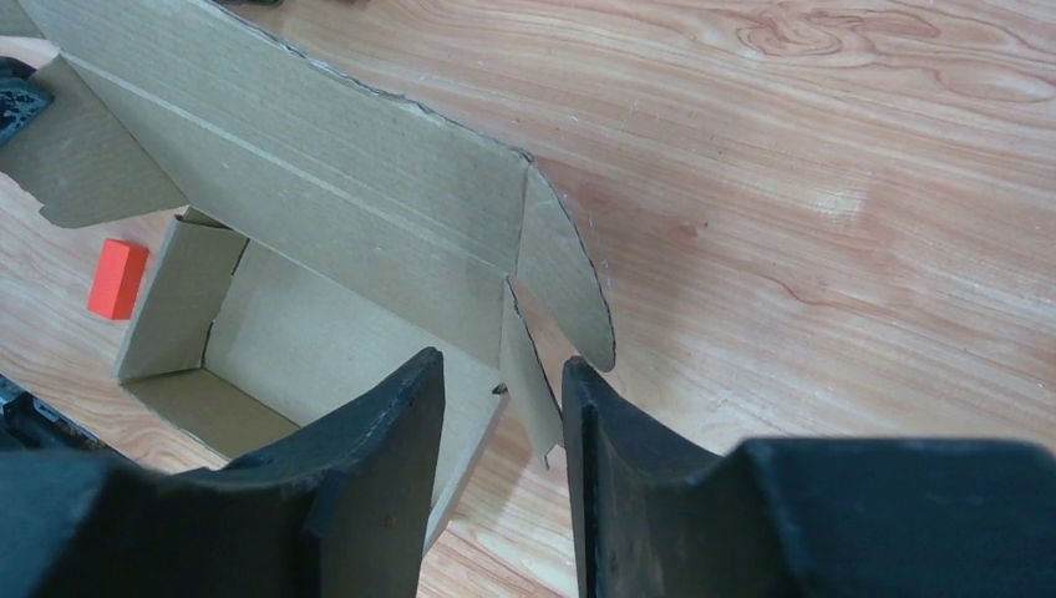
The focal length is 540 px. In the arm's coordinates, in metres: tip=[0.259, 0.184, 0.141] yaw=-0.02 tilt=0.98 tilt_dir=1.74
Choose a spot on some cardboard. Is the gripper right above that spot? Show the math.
Cardboard: at (346, 249)
Going straight down, the gripper lands at: (582, 350)
Offset right in the picture ≈ -0.068 m
Offset up in the picture ≈ 0.039 m
Picture right, in the arm's axes = (cos(yaw), sin(yaw)) = (cos(-0.02), sin(-0.02)) = (1.000, -0.020)
Picture up, in the arm's axes = (-sin(yaw), cos(yaw)) = (0.020, 1.000)
Move = offset right * picture right + offset up * picture up = -0.068 * (1.000, -0.020) + 0.039 * (0.020, 1.000) = (-0.067, 0.040) m
Goal = tip + move = (0.259, 0.184) + (-0.067, 0.040) = (0.192, 0.224) m
Distance to move = sqrt((-0.067)^2 + 0.040^2) = 0.078 m
Lined up (within 0.02 m)? 0.078 >= 0.02, so no
